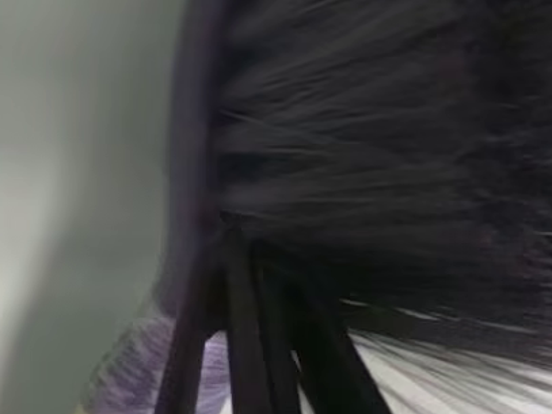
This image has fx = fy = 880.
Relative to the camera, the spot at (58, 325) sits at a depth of 0.179 m.
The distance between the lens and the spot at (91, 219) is 0.176 m.
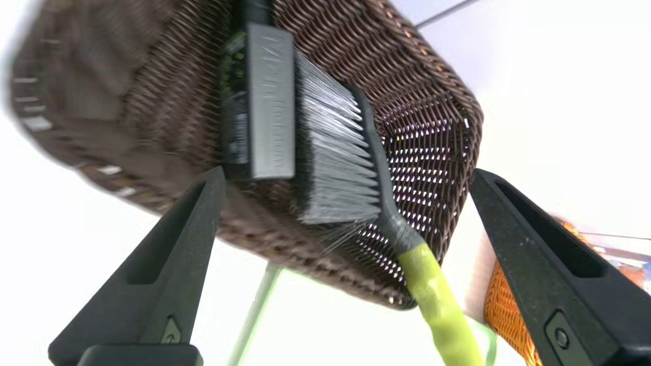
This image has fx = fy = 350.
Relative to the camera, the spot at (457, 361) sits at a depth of 0.231 m.
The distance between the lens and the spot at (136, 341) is 0.060 m.
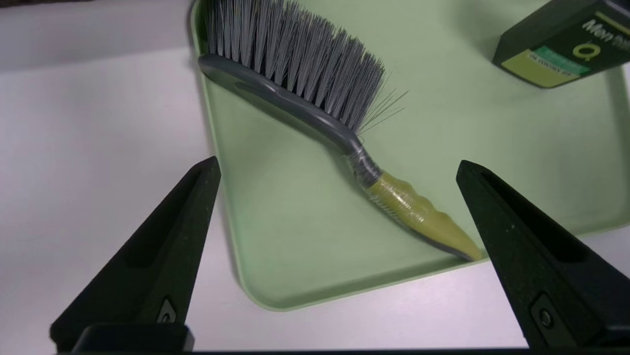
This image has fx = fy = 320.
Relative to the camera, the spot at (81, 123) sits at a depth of 0.247 m.
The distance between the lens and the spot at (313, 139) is 0.270 m.
